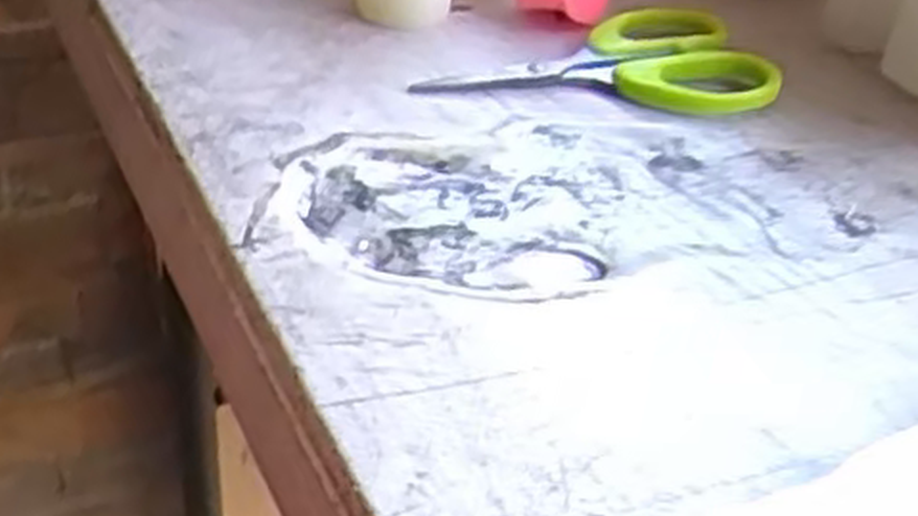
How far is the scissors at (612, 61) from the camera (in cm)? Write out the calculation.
Opposite edges: (415, 83), (763, 109)
True size across the view ≈ 11.6 cm
Size in the image = sqrt((763 - 415)^2 + (109 - 83)^2) = 349 px
Focal length ≈ 1150 px
Depth = focal length * true size / size in the image = 1150 * 11.6 / 349 = 38.2 cm
